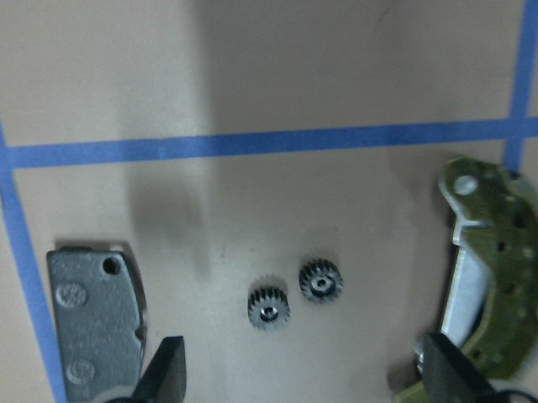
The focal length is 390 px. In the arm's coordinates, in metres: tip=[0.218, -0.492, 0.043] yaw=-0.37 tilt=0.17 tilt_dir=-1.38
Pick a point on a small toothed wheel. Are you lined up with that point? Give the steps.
Small toothed wheel: pixel (320, 279)
Going straight down, the gripper lands at: (286, 287)
Gap right in the image ≈ 0.017 m
Gap up in the image ≈ 0.008 m
Image right, in the arm's axes = (cos(yaw), sin(yaw)) = (cos(-0.37), sin(-0.37)) = (0.932, -0.362)
Image up, in the arm's axes = (-sin(yaw), cos(yaw)) = (0.362, 0.932)
Move = gap right · image right + gap up · image up = 0.017 · (0.932, -0.362) + 0.008 · (0.362, 0.932) = (0.019, 0.001) m
New position = tip + move = (0.218, -0.492) + (0.019, 0.001) = (0.237, -0.491) m
Distance to move = √(0.019² + 0.001²) = 0.019 m
Lined up (within 0.02 m)? 0.019 < 0.02, so yes
